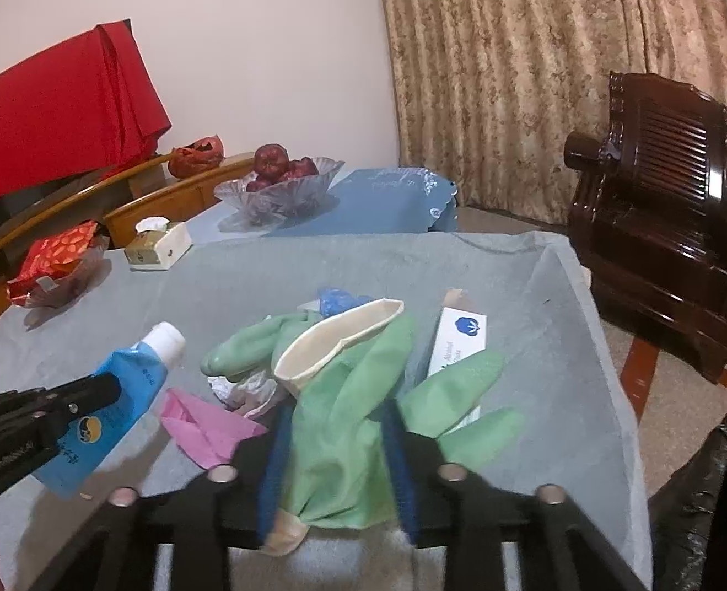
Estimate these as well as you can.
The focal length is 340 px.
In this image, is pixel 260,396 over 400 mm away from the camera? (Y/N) N
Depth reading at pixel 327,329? 184 mm
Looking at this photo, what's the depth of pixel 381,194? 722 mm
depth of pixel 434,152 2234 mm
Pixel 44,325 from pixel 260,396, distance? 569 mm
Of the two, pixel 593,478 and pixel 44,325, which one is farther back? Pixel 44,325
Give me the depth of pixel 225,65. 1372 mm
